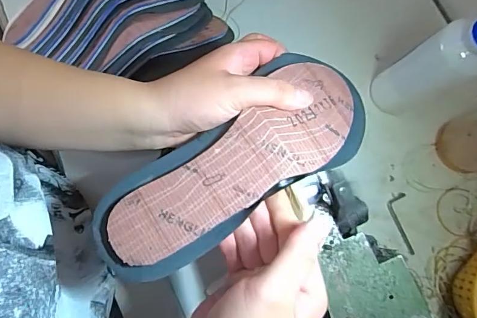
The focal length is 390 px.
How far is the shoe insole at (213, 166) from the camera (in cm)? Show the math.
Edges: (98, 247), (352, 82)
Physical size ~ 22.6 cm
Size in the image = sqrt((352 - 98)**2 + (247 - 82)**2) = 303 px
Depth = focal length * physical size / size in the image = 390 * 22.6 / 303 = 29.1 cm
